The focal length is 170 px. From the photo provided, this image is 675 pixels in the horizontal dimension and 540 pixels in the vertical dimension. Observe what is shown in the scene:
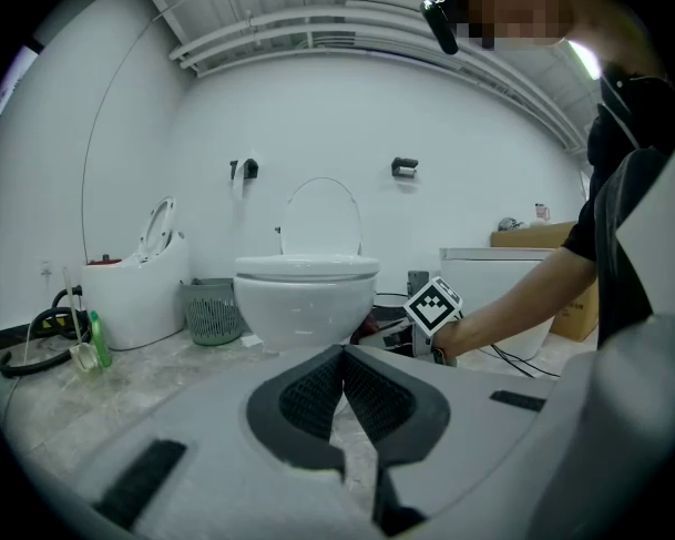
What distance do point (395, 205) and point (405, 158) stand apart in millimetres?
405

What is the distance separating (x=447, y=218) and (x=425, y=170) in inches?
16.09

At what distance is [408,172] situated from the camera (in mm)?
985

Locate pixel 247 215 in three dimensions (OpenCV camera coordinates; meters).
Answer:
(-0.627, -0.375, 1.058)

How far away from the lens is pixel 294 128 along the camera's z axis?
1.016 meters

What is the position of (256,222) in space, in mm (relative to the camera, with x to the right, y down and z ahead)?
(-556, -324, 1063)

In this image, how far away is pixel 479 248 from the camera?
64.8 centimetres

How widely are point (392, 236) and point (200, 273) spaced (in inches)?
56.92

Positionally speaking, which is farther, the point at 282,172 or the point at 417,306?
the point at 282,172

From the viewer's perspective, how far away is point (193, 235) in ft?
3.464

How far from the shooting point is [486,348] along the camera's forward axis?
1.970 ft

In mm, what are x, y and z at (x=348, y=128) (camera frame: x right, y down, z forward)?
(79, -1067, 1026)

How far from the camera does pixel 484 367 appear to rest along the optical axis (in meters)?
0.482

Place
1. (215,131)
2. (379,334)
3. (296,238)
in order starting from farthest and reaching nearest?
(215,131) → (296,238) → (379,334)

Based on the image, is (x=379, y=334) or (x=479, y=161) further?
(x=479, y=161)

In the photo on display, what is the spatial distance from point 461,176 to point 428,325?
58.09 inches

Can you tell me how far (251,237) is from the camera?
3.510 feet

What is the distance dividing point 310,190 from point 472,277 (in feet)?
2.973

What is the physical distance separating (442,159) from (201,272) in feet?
6.857

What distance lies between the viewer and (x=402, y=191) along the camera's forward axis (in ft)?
3.516

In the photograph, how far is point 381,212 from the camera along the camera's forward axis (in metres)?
1.079

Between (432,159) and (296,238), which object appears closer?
(296,238)

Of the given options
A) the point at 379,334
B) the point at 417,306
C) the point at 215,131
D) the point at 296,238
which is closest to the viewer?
the point at 417,306
